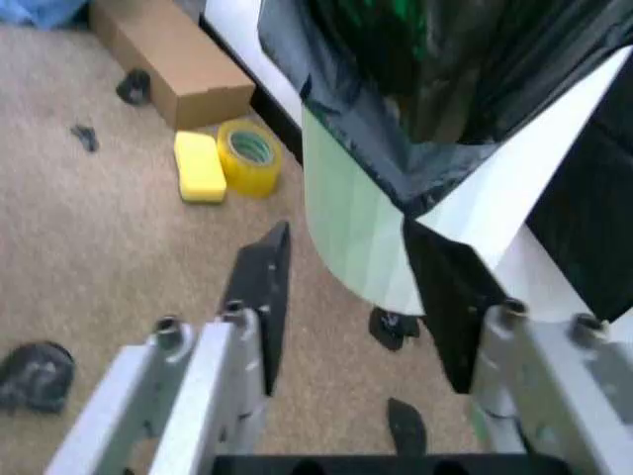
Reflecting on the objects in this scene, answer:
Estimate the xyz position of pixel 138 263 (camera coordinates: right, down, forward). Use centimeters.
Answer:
(-22.0, 2.4, 40.7)

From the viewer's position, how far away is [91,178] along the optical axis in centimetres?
44.9

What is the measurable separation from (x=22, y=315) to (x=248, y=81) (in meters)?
0.505

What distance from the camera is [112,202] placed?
443mm

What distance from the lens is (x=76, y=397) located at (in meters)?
0.301

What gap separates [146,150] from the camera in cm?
52.6

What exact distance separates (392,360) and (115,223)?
1.392ft

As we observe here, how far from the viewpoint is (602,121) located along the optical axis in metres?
0.362

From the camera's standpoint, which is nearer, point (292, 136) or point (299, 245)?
point (299, 245)

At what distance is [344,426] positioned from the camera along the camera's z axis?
1.319 ft

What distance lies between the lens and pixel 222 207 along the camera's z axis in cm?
53.2

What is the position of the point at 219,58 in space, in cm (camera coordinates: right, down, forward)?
(-19.6, -28.6, 67.9)

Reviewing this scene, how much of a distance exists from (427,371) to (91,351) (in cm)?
46.1

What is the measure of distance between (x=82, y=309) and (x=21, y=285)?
6.1 cm

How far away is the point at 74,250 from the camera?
382mm

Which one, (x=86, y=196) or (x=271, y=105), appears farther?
(x=271, y=105)

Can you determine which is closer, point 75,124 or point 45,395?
point 45,395
